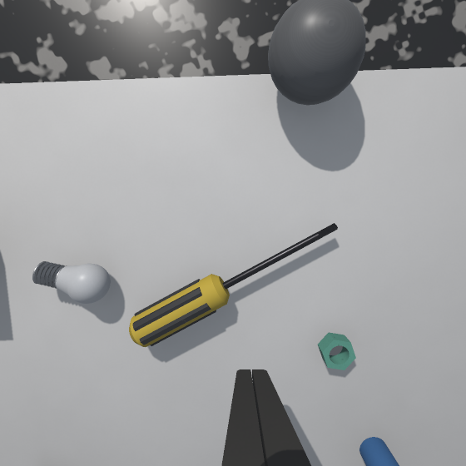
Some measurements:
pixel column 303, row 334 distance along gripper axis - 0.040 metres
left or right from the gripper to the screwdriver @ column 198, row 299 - left
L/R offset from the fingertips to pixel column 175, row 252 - left 0.038 metres
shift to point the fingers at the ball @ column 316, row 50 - right 0.023 metres / up 0.125 metres
